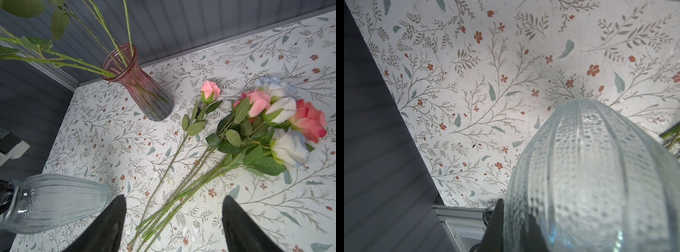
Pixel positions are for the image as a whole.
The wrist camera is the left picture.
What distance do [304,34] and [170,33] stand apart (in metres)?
0.42

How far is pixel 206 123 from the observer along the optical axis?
406 millimetres

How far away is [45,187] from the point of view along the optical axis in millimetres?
299

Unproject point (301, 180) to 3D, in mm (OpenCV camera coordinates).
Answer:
(269, 102, 273)

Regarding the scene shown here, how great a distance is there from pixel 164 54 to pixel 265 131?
490mm

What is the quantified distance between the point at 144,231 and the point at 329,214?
38.6cm

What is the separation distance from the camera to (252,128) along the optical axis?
0.32 m

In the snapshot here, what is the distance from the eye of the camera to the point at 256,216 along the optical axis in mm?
285

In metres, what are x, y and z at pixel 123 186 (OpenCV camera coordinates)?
(-0.135, 0.173, 0.446)

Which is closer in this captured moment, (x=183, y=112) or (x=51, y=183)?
(x=51, y=183)

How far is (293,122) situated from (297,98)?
93 millimetres

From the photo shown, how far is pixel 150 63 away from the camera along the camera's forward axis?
618 millimetres

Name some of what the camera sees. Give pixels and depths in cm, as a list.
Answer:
- floral-print tabletop (306,207): 25.7 cm

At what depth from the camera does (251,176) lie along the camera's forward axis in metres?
0.31

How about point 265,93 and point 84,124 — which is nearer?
point 265,93

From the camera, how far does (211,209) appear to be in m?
0.32

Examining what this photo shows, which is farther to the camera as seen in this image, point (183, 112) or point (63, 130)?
point (63, 130)

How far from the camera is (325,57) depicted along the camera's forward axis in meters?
0.33
